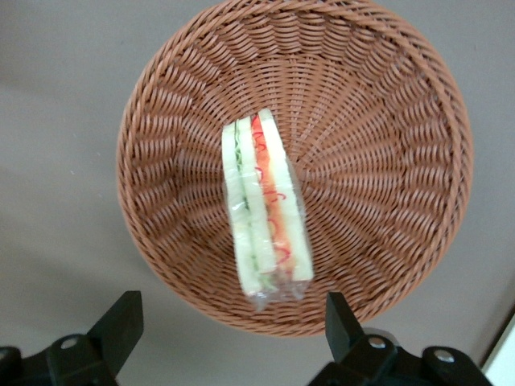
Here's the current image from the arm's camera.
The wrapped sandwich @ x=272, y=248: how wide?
5.2 centimetres

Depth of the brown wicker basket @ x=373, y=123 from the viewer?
28.1 centimetres

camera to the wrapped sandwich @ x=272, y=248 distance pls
20.6 centimetres

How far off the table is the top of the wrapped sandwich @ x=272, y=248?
12.8 centimetres

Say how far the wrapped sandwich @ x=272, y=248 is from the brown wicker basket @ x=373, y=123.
15.8 centimetres

